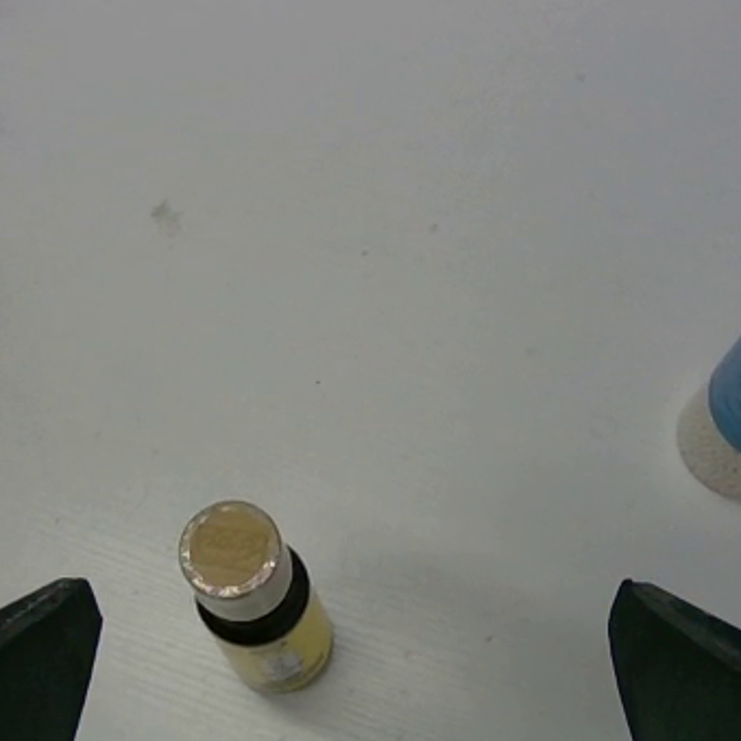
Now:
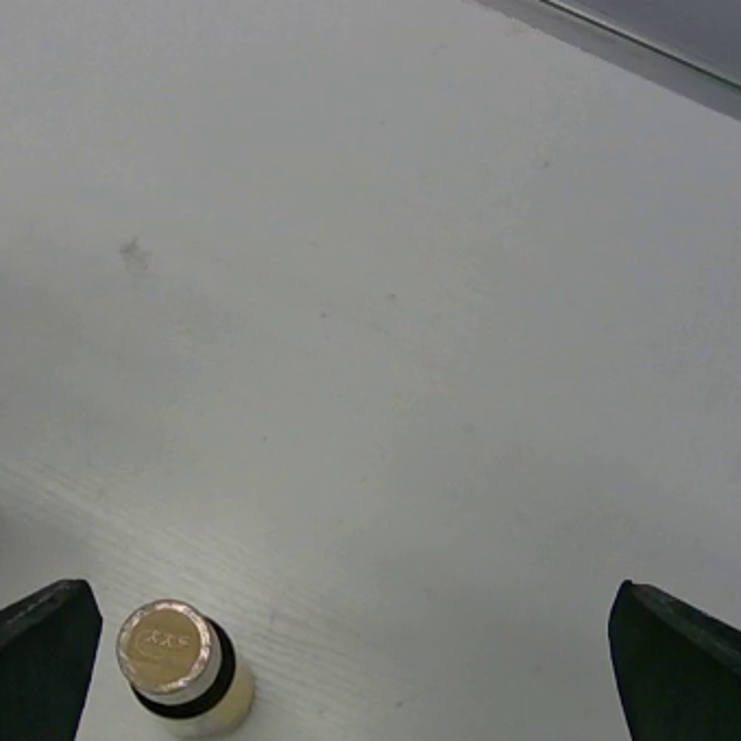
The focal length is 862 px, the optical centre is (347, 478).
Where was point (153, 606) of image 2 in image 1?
[219, 508]
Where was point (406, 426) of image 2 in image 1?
[463, 353]
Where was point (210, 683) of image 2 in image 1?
[283, 593]
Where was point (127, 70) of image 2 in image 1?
[141, 41]
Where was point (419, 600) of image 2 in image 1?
[497, 528]
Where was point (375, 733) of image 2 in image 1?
[466, 670]
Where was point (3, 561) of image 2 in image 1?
[61, 530]
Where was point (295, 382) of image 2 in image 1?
[342, 322]
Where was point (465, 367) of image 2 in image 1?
[518, 287]
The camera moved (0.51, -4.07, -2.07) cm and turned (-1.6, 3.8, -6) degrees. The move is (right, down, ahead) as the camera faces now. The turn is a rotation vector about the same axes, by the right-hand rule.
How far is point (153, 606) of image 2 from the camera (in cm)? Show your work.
Same point in image 1: (219, 508)
Lens distortion: small
Corrected for the turn = (219, 508) rotated by (1.6, -3.8, 6) degrees = (159, 467)
Disparity in y = 467 − 606 = -139 px
Pixels from centre = 467 − 478 = -11 px
Depth = (focal length × move down − pixels from centre × move ahead) / disparity = (862 × (-4.07) − (-11) × (-2.07)) / (-139) = (-3508.34 − 22.77) / (-139) = -3531.11 / (-139) = 25.4 cm
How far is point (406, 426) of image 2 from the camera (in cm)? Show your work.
Same point in image 1: (463, 353)
Lens distortion: small
Corrected for the turn = (463, 353) rotated by (1.6, -3.8, 6) degrees = (419, 339)
Disparity in y = 339 − 426 = -87 px
Pixels from centre = 339 − 478 = -139 px
Depth = (focal length × move down − pixels from centre × move ahead) / disparity = (862 × (-4.07) − (-139) × (-2.07)) / (-87) = (-3508.34 − 287.73) / (-87) = -3796.07 / (-87) = 43.6 cm
